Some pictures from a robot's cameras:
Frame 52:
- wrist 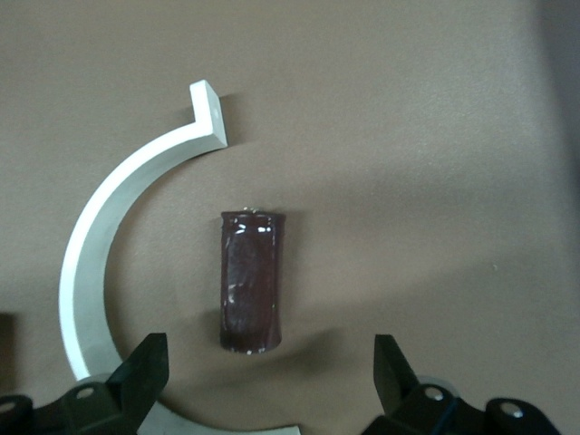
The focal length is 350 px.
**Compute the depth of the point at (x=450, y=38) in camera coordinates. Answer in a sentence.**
The point at (x=450, y=38) has a depth from the camera of 17.2 centimeters.

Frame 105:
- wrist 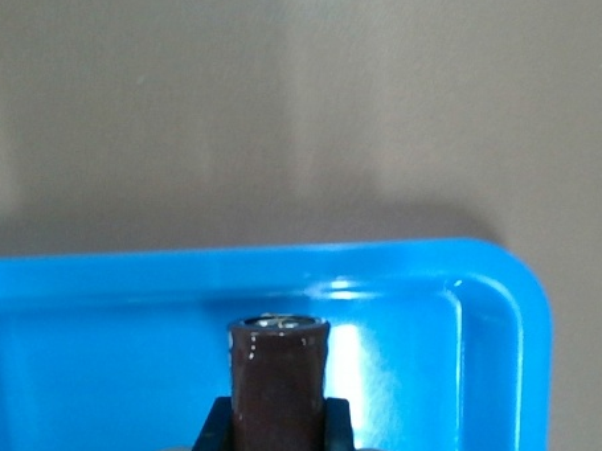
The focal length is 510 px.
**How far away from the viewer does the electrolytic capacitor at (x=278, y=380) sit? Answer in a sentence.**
The camera sees the electrolytic capacitor at (x=278, y=380) at a depth of 13.5 centimeters.

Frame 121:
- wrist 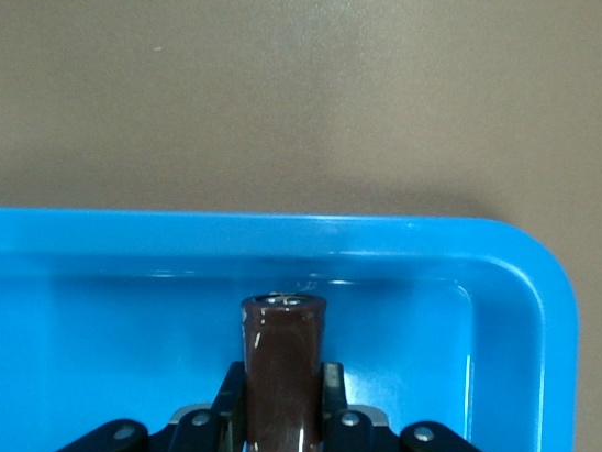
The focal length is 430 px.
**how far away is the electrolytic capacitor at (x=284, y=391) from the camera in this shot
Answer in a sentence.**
In this image, the depth of the electrolytic capacitor at (x=284, y=391) is roughly 13.4 centimeters.

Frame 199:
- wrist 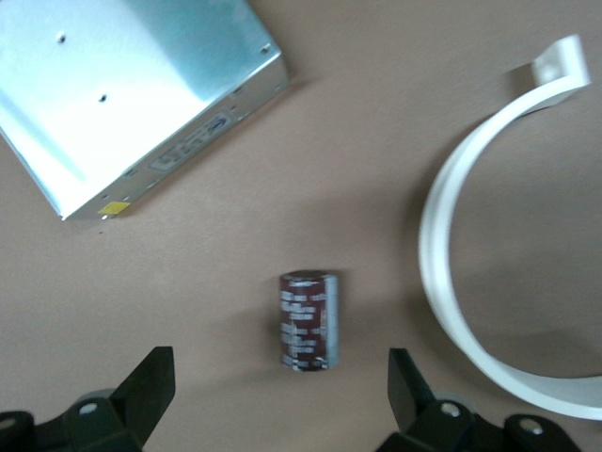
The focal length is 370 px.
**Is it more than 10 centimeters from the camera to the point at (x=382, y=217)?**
yes

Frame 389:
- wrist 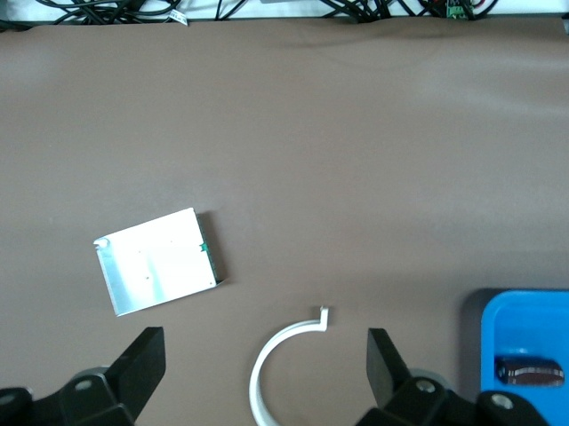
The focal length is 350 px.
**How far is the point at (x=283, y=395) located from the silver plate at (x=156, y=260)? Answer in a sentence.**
The direct distance between the point at (x=283, y=395) and the silver plate at (x=156, y=260) works out to 23.3 centimeters.

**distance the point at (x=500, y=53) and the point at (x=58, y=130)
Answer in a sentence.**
A straight line from the point at (x=500, y=53) to the point at (x=58, y=130) would be 58.2 centimeters long.

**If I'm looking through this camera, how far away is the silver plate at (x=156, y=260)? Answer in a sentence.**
From the lens, the silver plate at (x=156, y=260) is about 41.2 centimeters away.

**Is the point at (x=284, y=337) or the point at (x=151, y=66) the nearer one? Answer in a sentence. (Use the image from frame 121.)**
From the camera's viewpoint, the closer of the point at (x=284, y=337) and the point at (x=151, y=66) is the point at (x=284, y=337).

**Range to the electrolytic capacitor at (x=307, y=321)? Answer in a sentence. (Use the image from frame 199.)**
The range from the camera to the electrolytic capacitor at (x=307, y=321) is 17.8 centimeters.

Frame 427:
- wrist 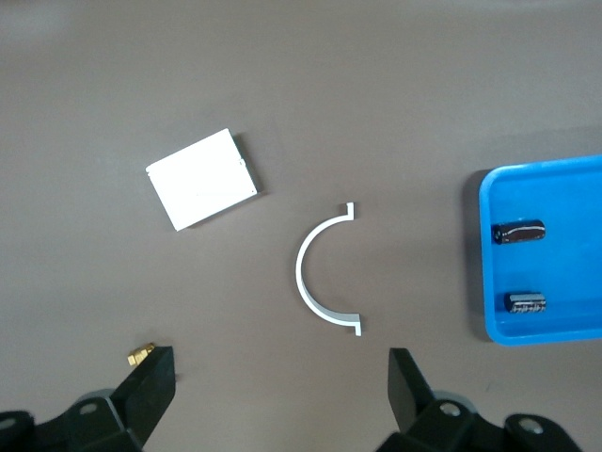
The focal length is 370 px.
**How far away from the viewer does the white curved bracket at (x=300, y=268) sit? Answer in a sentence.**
The white curved bracket at (x=300, y=268) is at a depth of 53.4 centimeters.

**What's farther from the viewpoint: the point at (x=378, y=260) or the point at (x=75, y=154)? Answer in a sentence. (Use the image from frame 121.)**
From the camera's viewpoint, the farther of the point at (x=378, y=260) and the point at (x=75, y=154) is the point at (x=75, y=154).

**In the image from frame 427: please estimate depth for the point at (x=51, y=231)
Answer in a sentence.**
The range from the camera to the point at (x=51, y=231) is 56.4 centimeters.

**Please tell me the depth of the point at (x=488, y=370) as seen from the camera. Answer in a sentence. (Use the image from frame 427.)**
Along the camera's viewing axis, the point at (x=488, y=370) is 57.0 centimeters out.

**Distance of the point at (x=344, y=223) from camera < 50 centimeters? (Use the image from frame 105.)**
yes

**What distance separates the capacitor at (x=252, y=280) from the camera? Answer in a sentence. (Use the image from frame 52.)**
Looking through the camera, the capacitor at (x=252, y=280) is about 15.8 centimeters away.

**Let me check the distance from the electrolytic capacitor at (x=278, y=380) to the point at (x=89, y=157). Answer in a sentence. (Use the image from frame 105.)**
A string stretched from the electrolytic capacitor at (x=278, y=380) to the point at (x=89, y=157) would measure 12.1 centimeters.

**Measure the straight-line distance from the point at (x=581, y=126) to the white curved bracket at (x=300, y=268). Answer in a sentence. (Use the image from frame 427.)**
The distance of the point at (x=581, y=126) from the white curved bracket at (x=300, y=268) is about 45.2 centimeters.

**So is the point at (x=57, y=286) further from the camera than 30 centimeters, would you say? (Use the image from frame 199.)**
no

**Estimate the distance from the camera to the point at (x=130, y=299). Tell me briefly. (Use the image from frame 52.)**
The camera depth at the point at (x=130, y=299) is 17.9 centimeters.

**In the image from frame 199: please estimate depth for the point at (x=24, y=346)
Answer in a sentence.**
Judging by eye, the point at (x=24, y=346) is 21.8 centimeters from the camera.

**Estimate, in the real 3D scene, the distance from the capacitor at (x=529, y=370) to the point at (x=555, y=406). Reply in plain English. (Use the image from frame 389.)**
Straight-line distance, the capacitor at (x=529, y=370) to the point at (x=555, y=406): 7.4 centimeters.

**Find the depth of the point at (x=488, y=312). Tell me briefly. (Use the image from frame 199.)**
The point at (x=488, y=312) sits 19.8 centimeters from the camera.

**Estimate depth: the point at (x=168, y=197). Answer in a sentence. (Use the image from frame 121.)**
The image puts the point at (x=168, y=197) at a depth of 16.3 centimeters.

